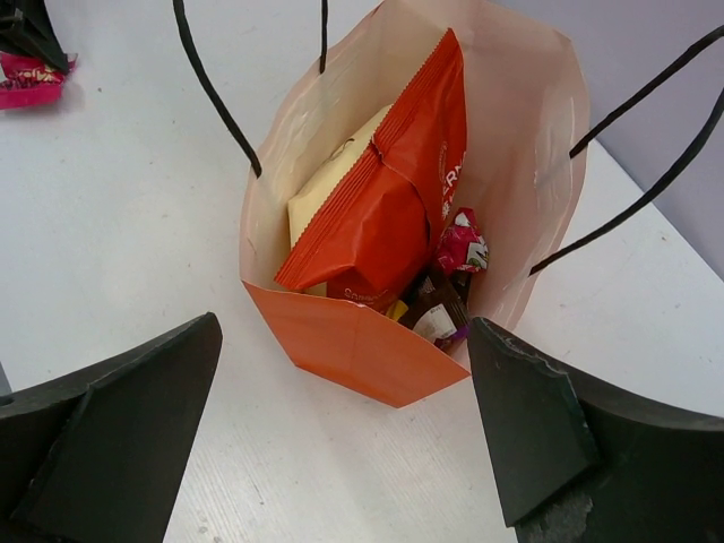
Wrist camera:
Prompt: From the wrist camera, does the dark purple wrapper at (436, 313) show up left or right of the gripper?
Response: From what I can see, right.

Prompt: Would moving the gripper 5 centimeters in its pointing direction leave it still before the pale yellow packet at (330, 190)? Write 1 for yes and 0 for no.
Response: 1

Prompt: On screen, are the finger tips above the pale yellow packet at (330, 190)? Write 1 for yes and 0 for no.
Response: 0.

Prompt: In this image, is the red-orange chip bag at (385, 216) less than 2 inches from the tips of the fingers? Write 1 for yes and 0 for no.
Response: 0

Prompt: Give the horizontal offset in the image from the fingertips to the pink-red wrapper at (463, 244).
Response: Roughly 8.4 centimeters to the right.

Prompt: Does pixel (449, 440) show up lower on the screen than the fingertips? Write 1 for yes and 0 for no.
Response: 1.

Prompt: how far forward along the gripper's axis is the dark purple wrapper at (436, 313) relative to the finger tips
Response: 9.4 centimeters more.

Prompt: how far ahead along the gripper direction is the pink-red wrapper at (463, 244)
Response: Something like 15.8 centimeters.

